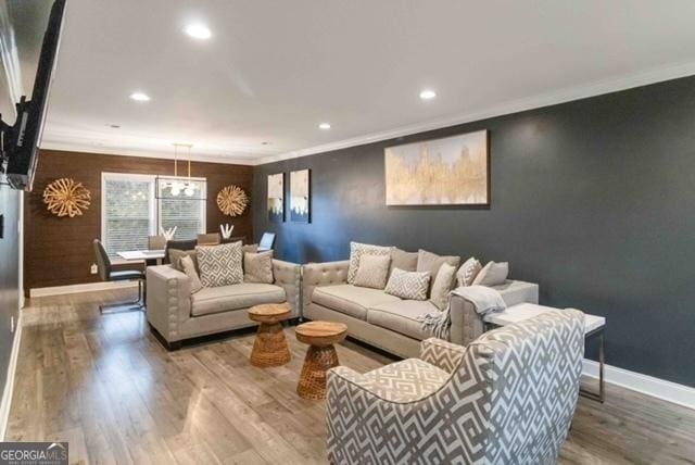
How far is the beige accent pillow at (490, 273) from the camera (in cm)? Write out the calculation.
Edge pixels: (472, 284), (508, 262)
Actual span ≈ 35.8 cm
Apparent span = √((508 − 472)² + (284 − 262)²) = 42 px
Focal length ≈ 390 px
Distance from the camera = focal length × actual span / apparent span = 390 × 35.8 / 42 = 332.4 cm
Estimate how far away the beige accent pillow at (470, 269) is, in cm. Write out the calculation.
Edge pixels: (475, 257), (457, 286)
Actual span ≈ 30.8 cm
Apparent span = √((475 − 457)² + (286 − 257)²) = 34 px
Distance from the camera = focal length × actual span / apparent span = 390 × 30.8 / 34 = 353.3 cm
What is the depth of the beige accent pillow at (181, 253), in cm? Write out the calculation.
Edge pixels: (169, 261), (196, 261)
Actual span ≈ 30.9 cm
Apparent span = 196 − 169 = 27 px
Distance from the camera = focal length × actual span / apparent span = 390 × 30.9 / 27 = 446.3 cm
